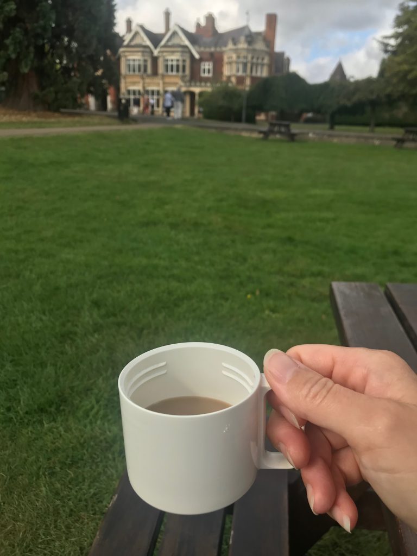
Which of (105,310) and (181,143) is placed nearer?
(105,310)

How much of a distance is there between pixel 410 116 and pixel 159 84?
32.6 m

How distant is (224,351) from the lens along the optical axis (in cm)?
107

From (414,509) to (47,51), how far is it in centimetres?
2186

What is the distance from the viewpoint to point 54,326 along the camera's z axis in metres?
3.17

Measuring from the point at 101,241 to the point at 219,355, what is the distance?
13.1ft

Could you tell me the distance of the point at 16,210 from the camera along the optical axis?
589cm

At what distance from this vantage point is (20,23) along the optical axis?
56.0ft

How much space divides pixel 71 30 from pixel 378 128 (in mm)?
25017

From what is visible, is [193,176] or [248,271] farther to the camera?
[193,176]

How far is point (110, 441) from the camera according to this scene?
229 centimetres

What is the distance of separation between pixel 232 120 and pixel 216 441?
36.5 m

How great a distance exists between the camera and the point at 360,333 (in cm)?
173

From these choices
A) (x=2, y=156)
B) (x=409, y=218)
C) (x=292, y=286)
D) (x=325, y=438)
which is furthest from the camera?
(x=2, y=156)

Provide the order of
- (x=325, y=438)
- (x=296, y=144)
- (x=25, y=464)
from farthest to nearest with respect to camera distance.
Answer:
(x=296, y=144) > (x=25, y=464) > (x=325, y=438)

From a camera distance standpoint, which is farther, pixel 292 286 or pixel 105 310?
pixel 292 286

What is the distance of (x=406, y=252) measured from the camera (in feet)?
17.0

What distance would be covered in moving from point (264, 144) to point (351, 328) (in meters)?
16.6

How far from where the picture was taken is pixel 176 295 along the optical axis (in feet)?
12.4

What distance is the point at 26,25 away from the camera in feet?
55.9

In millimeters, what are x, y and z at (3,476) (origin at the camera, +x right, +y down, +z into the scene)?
(-887, 859, 2037)

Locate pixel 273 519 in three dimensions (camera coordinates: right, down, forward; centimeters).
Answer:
(17, 62, 120)

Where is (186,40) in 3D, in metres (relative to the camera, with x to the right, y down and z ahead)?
(-2.39, -25.83, 51.16)
